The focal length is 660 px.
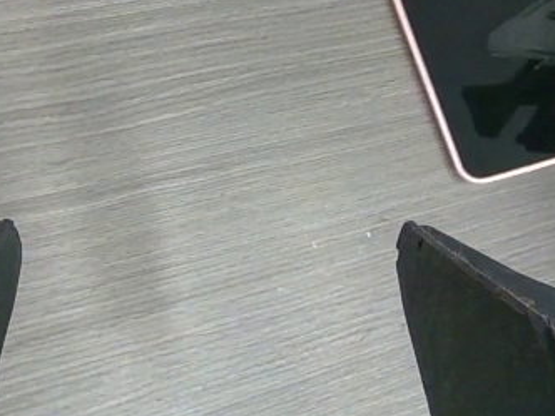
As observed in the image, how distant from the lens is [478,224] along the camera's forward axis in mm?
414

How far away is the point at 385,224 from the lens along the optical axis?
393 mm

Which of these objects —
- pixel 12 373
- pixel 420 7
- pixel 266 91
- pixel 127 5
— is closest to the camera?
pixel 12 373

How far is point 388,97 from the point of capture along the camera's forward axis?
15.71 inches

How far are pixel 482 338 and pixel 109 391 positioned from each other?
0.265 meters

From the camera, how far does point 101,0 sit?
343mm

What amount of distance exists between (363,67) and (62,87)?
0.579 feet

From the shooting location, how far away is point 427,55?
40.4cm

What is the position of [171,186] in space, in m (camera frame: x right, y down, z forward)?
(-0.058, -0.012, 0.351)

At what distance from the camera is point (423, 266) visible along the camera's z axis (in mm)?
135

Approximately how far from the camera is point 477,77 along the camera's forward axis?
1.343 ft

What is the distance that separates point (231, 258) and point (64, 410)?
0.115m

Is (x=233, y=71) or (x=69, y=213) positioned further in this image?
(x=233, y=71)

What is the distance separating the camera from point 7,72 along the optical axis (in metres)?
0.325

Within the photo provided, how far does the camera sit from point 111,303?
0.337 m

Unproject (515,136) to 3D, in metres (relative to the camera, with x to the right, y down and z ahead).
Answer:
(0.147, -0.045, 0.416)

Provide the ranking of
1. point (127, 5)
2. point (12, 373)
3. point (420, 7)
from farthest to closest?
point (420, 7) → point (127, 5) → point (12, 373)

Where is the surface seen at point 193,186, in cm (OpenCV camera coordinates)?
(-4.6, -1.2, 35.5)

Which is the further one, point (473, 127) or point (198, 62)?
point (473, 127)

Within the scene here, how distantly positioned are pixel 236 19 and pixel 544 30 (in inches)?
6.59

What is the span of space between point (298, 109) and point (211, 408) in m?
0.171

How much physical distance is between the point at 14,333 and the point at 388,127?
23.9cm
